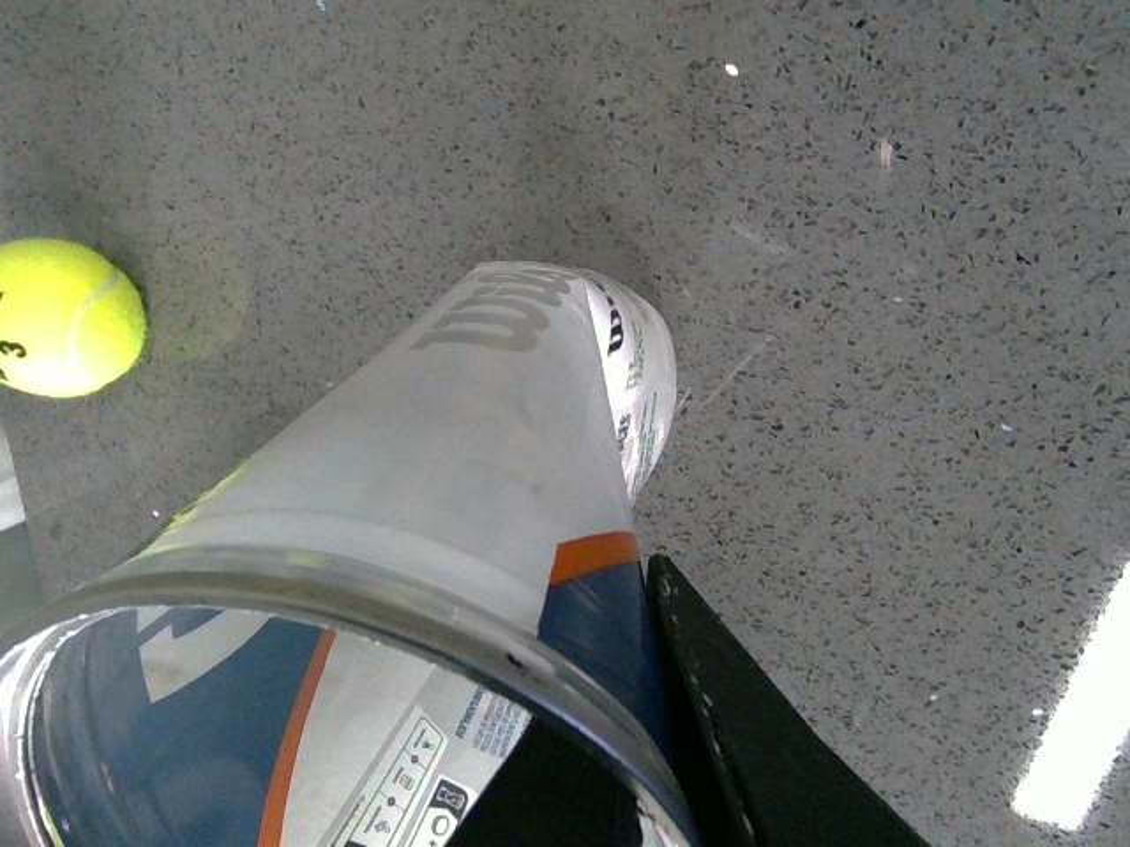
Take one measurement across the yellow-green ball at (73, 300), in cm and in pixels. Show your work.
Real size ≈ 6.7 cm
Endpoints: (73, 244), (73, 396)
Apparent size = 396 - 244 = 152 px
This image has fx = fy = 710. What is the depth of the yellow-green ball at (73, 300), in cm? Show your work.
Distance from the camera = focal length × real size / apparent size = 710 × 6.7 / 152 = 31.3 cm
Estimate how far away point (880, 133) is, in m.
0.210
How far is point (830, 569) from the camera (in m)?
0.257
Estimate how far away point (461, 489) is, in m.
0.073
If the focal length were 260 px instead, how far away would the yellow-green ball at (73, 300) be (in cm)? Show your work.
Distance from the camera = focal length × real size / apparent size = 260 × 6.7 / 152 = 11.5 cm
